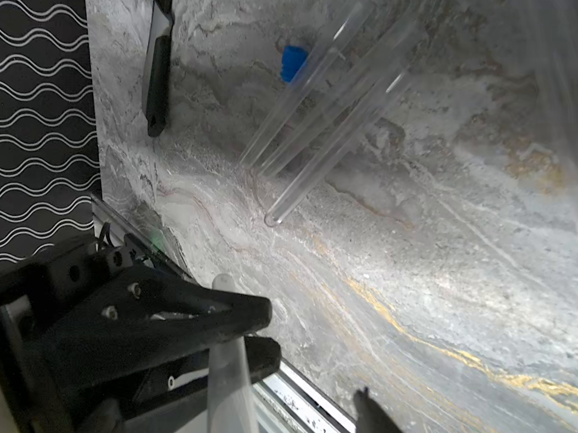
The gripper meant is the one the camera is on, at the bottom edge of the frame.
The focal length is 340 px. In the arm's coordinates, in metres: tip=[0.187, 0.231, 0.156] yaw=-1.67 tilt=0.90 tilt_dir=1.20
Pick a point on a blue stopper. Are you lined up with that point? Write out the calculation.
Blue stopper: pixel (293, 56)
Where the gripper would land if it went straight down: (457, 281)
Gap right in the image ≈ -0.120 m
Gap up in the image ≈ 0.122 m
Image right, in the arm's axes = (cos(yaw), sin(yaw)) = (cos(-1.67), sin(-1.67)) = (-0.099, -0.995)
Image up, in the arm's axes = (-sin(yaw), cos(yaw)) = (0.995, -0.099)
Move = gap right × image right + gap up × image up = -0.120 × (-0.099, -0.995) + 0.122 × (0.995, -0.099) = (0.133, 0.107) m
New position = tip + move = (0.187, 0.231) + (0.133, 0.107) = (0.320, 0.338) m
Distance to move = √(0.133² + 0.107²) = 0.171 m
Lined up (within 0.02 m)? 0.171 ≥ 0.02, so no
